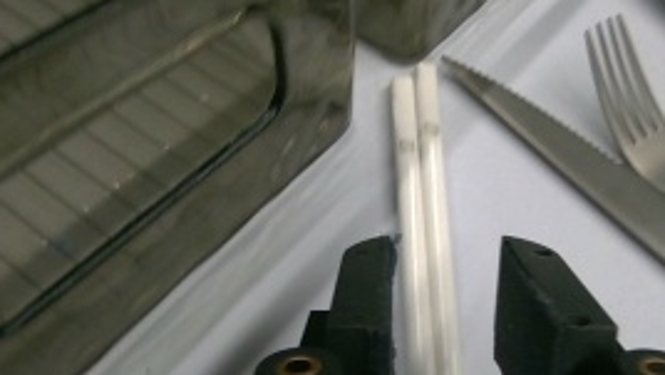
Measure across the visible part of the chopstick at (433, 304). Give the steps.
True size ≈ 1.4 cm
Endpoints: (406, 306), (455, 303)
Apparent size = √((455 − 406)² + (306 − 303)²) = 49 px
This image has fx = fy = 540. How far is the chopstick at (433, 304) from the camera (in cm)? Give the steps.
Depth = focal length × true size ÷ apparent size = 540 × 1.4 ÷ 49 = 15.4 cm
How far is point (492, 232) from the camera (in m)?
0.162
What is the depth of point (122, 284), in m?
0.123
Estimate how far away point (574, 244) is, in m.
0.162
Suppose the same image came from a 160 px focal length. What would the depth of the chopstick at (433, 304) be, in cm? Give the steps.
Depth = focal length × true size ÷ apparent size = 160 × 1.4 ÷ 49 = 4.6 cm
